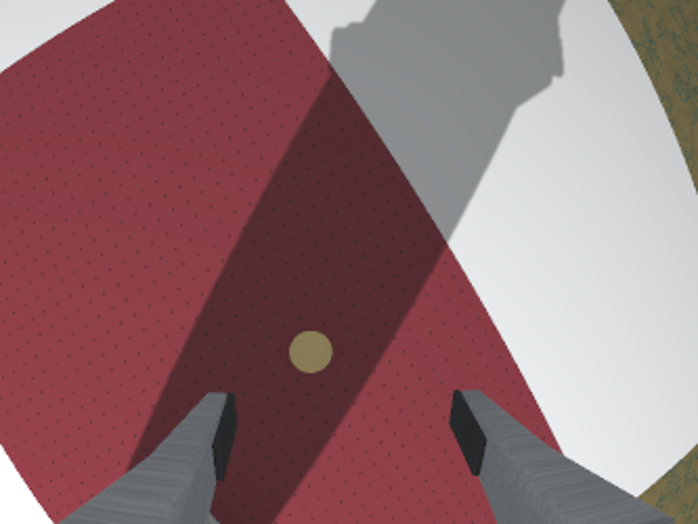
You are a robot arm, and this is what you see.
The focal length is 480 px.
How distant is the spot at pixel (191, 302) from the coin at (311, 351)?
75mm.

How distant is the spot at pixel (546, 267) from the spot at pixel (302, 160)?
176mm.

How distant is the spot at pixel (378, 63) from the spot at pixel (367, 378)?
199mm.

